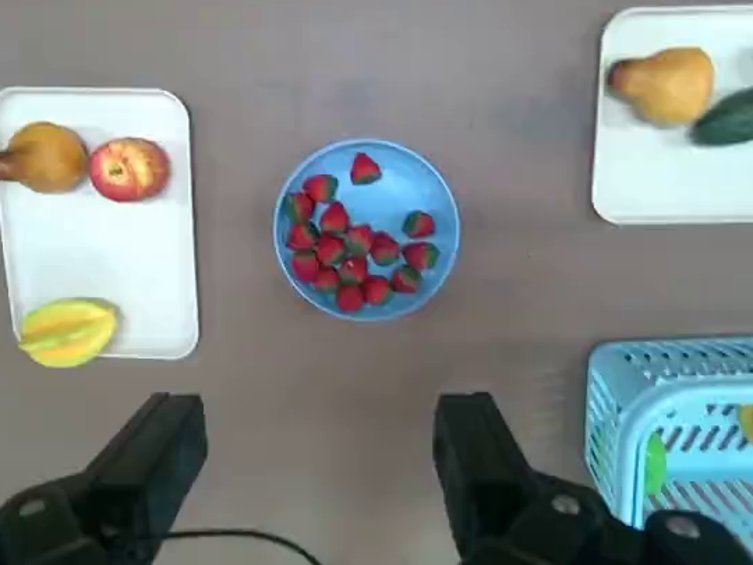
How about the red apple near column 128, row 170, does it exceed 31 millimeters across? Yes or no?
yes
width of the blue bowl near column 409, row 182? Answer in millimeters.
199 millimeters
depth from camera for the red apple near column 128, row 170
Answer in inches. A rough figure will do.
21 inches
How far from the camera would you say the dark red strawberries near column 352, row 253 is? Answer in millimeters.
584 millimeters
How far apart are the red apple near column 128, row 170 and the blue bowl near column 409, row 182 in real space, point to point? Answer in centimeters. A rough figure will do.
29 centimeters
